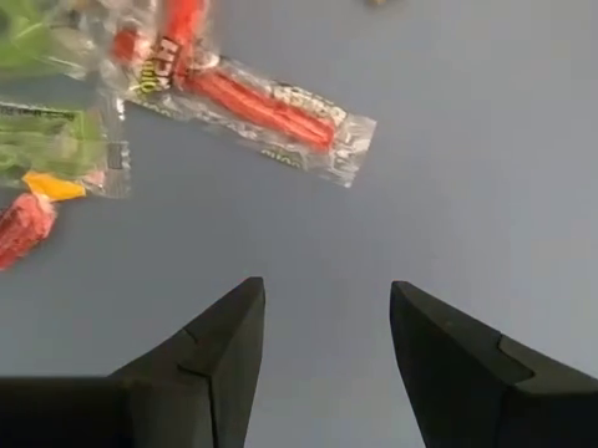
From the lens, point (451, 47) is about 15.1 centimeters away.
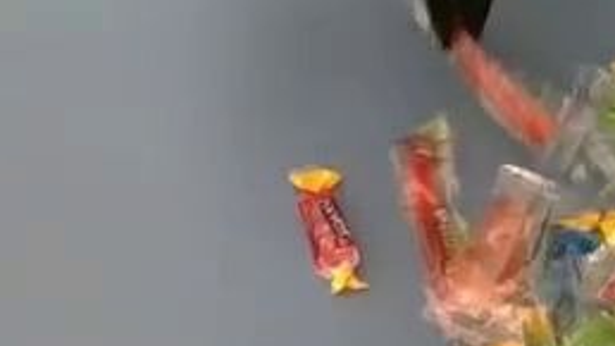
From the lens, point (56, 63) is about 35.2 centimeters away.
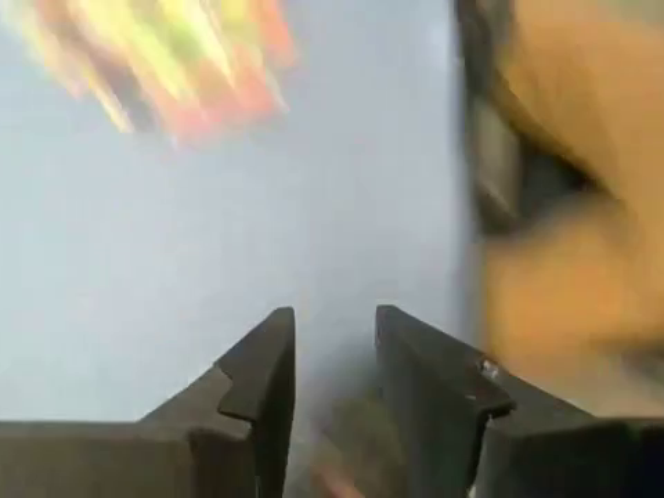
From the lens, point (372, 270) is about 36.0 centimeters away.
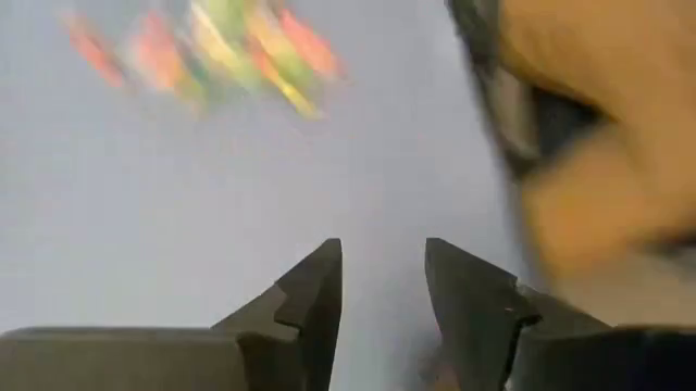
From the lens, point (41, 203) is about 29.9 centimeters away.
